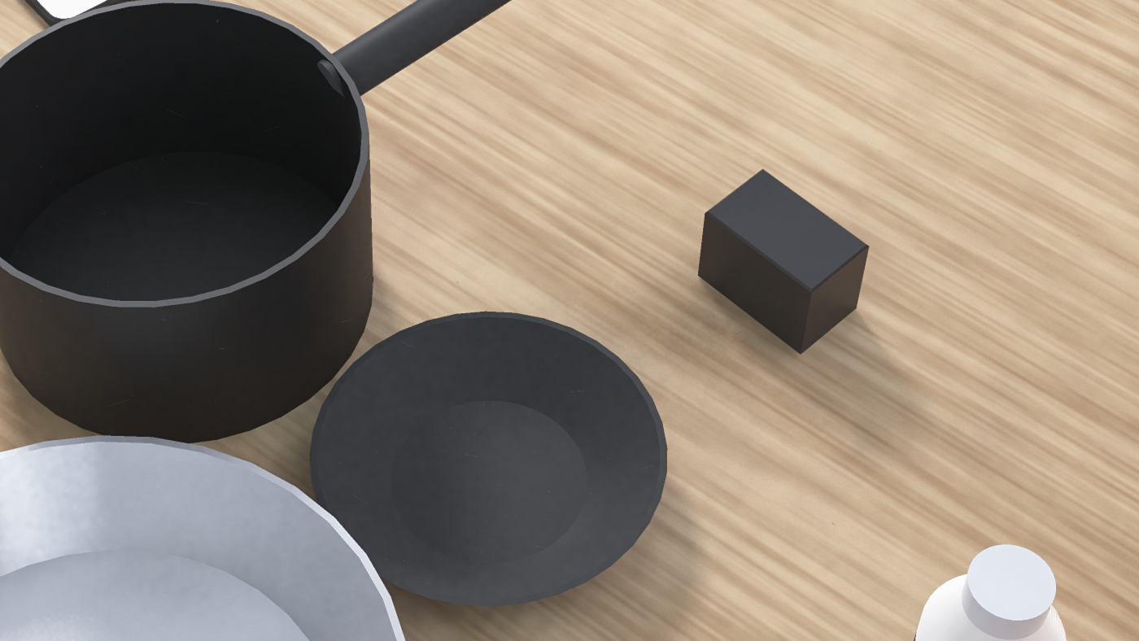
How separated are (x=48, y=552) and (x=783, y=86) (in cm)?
41.2

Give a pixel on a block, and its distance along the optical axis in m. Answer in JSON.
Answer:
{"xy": [782, 260], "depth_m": 0.924}

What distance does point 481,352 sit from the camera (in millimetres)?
926

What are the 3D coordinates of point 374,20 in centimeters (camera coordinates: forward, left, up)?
(106.9, 9.5, 14.6)

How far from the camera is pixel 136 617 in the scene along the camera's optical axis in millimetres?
856

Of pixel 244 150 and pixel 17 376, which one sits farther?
pixel 244 150

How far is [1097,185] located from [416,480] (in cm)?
35.3

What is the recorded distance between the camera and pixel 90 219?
0.981m

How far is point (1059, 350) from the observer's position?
95.4 cm

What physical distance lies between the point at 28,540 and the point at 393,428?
0.503 ft

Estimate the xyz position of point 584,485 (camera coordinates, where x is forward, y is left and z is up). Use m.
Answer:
(0.899, -0.006, -0.068)

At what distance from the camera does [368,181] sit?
90.3cm

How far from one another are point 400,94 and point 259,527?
266 millimetres

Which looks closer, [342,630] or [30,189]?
[342,630]

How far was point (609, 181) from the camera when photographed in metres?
1.008

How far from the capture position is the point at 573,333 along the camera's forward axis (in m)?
0.922

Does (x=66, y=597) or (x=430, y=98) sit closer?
(x=66, y=597)

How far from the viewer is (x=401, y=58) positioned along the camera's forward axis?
926mm

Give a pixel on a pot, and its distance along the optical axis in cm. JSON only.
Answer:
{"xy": [190, 205], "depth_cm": 98.7}
